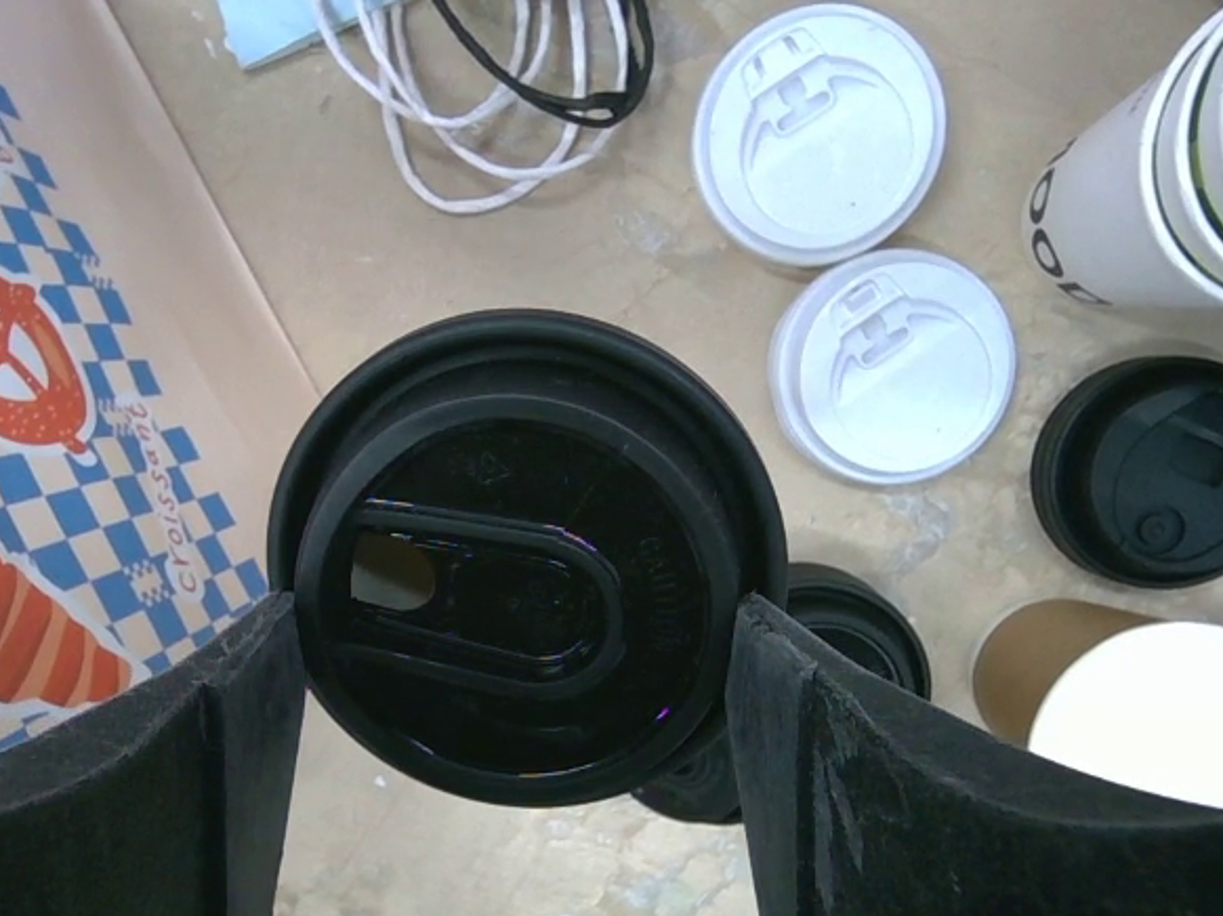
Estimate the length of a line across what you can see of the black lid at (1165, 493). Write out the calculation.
Real size: about 8.5 cm
Endpoints: (1165, 358), (1165, 587)
Apparent size = 587 - 358 = 229 px
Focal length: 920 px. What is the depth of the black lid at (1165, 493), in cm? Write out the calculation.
Distance = focal length * real size / apparent size = 920 * 8.5 / 229 = 34.1 cm
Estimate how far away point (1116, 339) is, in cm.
35.1
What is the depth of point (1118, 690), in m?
0.280
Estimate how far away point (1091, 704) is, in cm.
28.2
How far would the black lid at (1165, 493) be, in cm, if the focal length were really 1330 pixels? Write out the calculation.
Distance = focal length * real size / apparent size = 1330 * 8.5 / 229 = 49.4 cm
